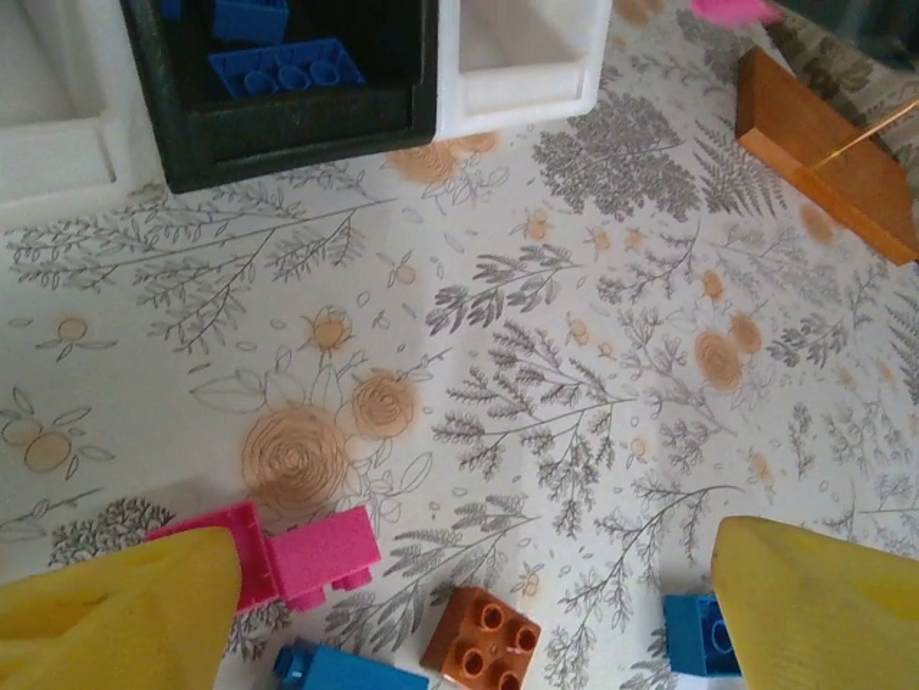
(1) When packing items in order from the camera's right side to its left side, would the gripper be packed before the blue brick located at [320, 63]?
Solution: Yes.
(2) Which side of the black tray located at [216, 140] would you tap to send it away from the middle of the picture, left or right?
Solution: Right.
